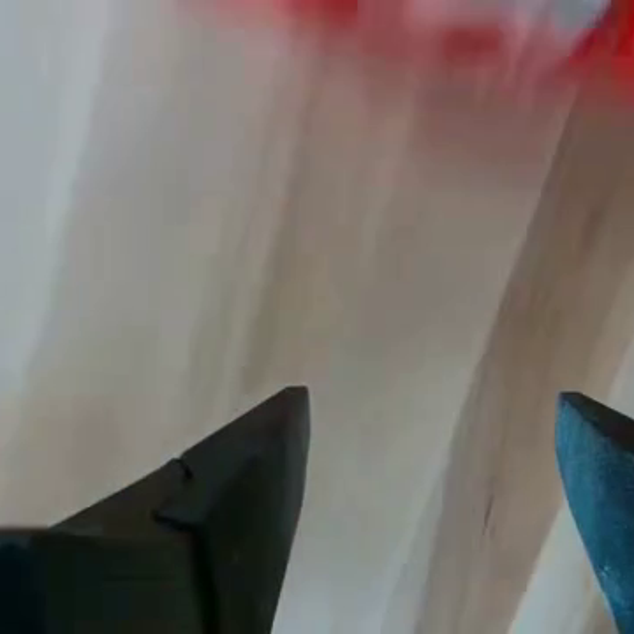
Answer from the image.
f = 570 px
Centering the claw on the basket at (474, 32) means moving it 1.3 cm to the right and 7.7 cm up.
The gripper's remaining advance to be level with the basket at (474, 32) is 8.0 cm.
